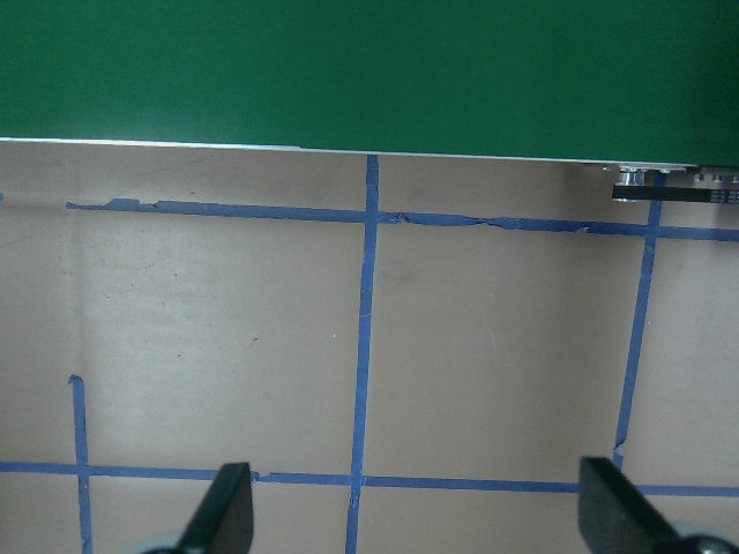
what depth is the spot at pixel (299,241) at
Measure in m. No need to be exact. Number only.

0.44

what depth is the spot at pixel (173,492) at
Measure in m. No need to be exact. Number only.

0.48

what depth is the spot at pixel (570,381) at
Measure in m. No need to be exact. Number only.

0.47

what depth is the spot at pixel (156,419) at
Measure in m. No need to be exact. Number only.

0.47

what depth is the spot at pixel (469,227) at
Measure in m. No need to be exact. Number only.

0.44

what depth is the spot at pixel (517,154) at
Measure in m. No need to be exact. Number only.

0.36

